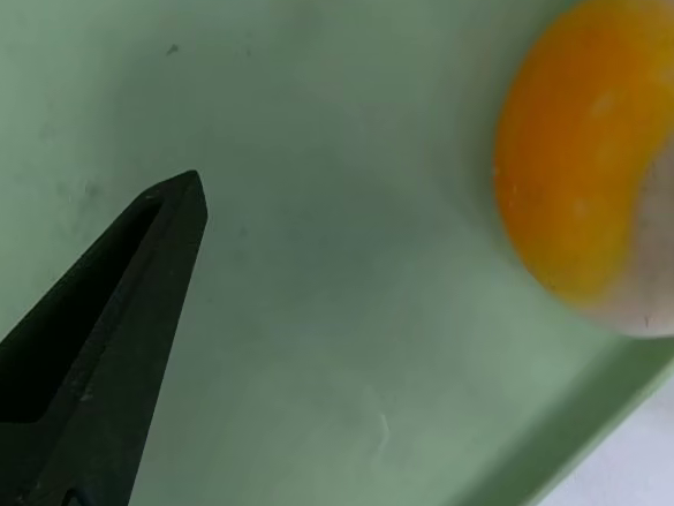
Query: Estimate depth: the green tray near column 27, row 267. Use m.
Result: About 0.150 m
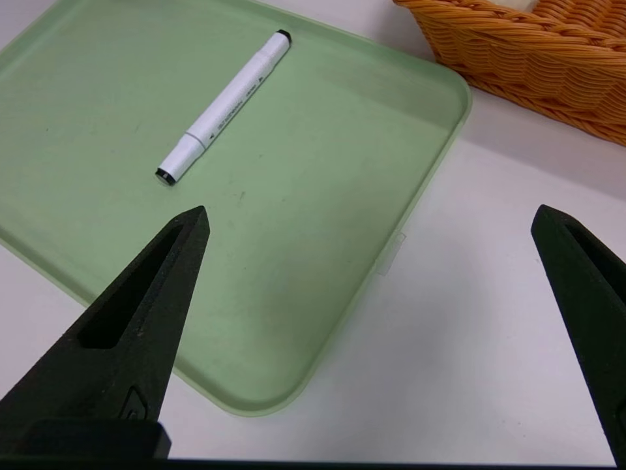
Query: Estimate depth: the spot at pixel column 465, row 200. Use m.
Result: About 0.270 m
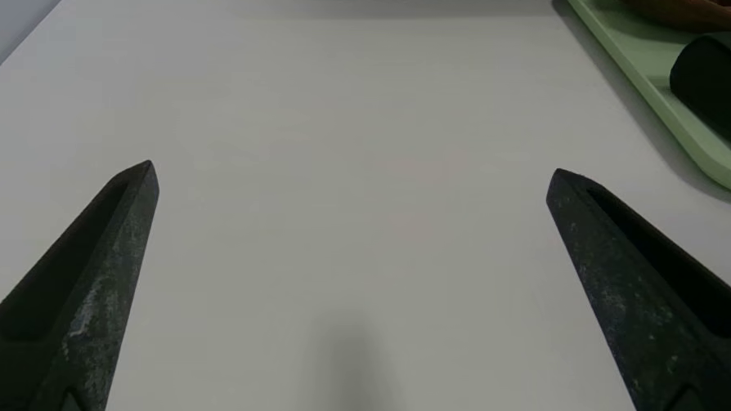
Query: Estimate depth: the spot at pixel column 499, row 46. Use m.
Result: About 0.388 m
